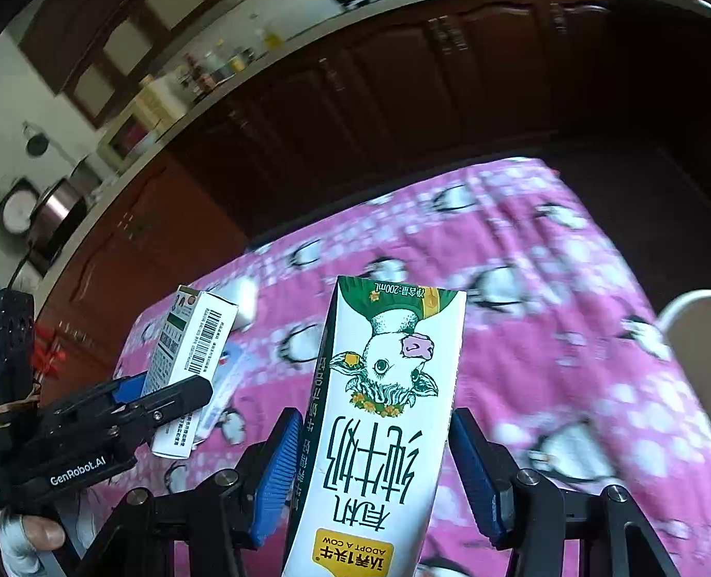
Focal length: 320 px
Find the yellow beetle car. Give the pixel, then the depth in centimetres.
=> Not in frame.
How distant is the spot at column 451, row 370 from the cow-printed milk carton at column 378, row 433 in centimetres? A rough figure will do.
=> Roughly 3 cm.
